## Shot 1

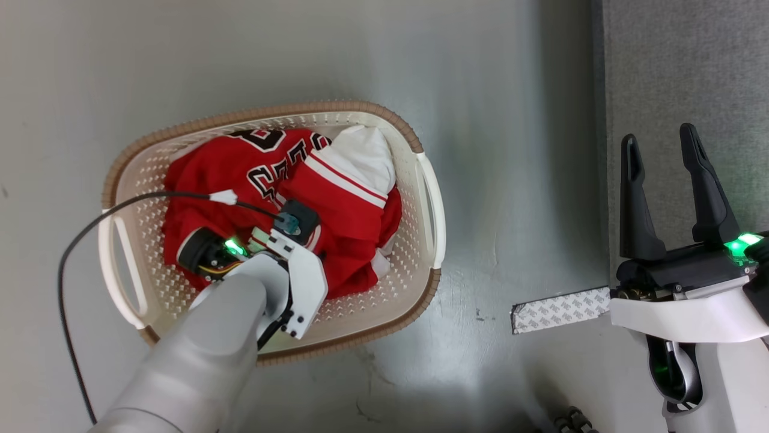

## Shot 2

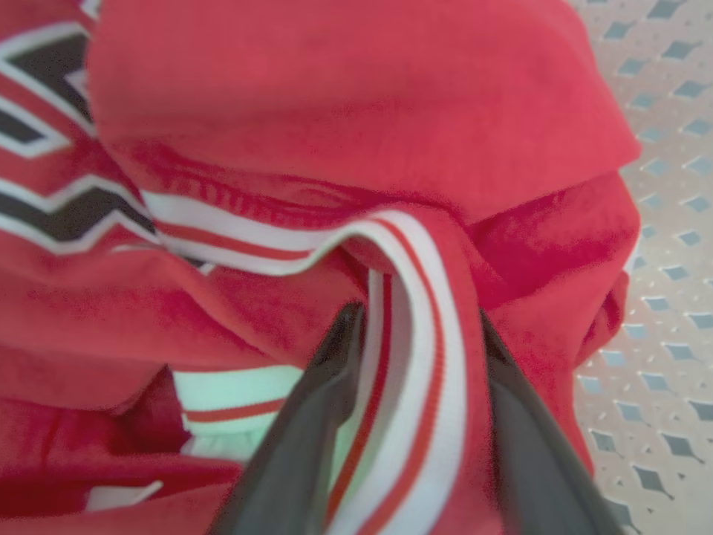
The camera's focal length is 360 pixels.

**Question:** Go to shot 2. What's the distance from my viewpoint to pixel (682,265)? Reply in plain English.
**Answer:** Along the camera's viewing axis, pixel (682,265) is 10.2 cm out.

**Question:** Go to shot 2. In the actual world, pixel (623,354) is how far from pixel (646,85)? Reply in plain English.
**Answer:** The straight-line distance between pixel (623,354) and pixel (646,85) is 8.6 cm.

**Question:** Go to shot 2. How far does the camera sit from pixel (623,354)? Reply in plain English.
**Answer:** The camera's distance to pixel (623,354) comes out to 10.7 cm.

